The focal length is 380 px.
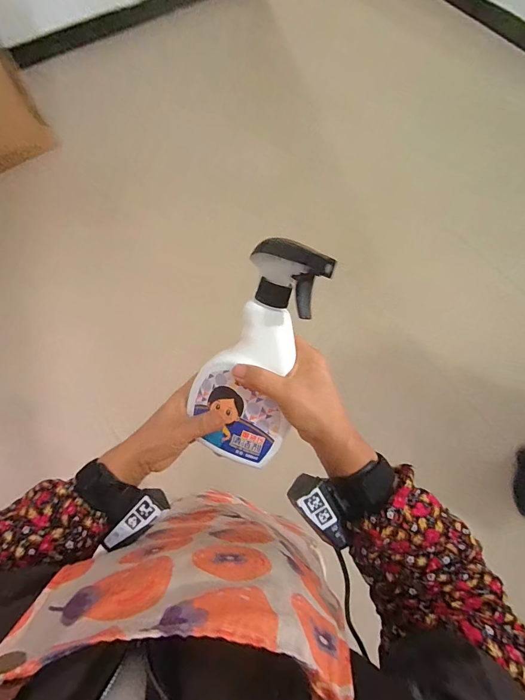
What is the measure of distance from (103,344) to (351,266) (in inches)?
56.86

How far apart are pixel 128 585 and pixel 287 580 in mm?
114

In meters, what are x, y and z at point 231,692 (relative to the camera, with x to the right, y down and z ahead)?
(-0.016, 0.176, 0.193)

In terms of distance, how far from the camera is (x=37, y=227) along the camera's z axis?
5.387 ft

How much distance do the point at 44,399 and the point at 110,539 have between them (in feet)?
4.554

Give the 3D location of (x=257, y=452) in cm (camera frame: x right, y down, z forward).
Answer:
(-0.5, 10.3, 37.5)

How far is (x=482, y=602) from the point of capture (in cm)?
30.3

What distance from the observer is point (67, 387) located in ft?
5.138

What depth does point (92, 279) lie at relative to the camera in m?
1.635

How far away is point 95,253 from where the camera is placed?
1.641 meters

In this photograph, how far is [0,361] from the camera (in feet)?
5.091

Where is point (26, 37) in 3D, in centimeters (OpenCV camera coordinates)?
(-128.7, -169.7, 204.2)

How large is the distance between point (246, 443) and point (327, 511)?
0.323 feet

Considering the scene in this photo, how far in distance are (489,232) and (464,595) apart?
1.985 meters

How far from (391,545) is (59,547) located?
0.298 meters

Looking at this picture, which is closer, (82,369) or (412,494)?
(412,494)

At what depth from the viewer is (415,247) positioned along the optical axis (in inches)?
81.32

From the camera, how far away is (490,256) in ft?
6.052

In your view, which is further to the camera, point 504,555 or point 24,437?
point 24,437

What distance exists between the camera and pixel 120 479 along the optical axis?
383mm

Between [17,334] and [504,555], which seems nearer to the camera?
[504,555]

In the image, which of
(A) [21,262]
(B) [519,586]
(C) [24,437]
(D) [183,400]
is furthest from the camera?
(A) [21,262]

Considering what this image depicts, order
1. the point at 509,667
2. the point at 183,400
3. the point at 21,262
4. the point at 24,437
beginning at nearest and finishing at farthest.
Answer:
the point at 509,667 → the point at 183,400 → the point at 24,437 → the point at 21,262
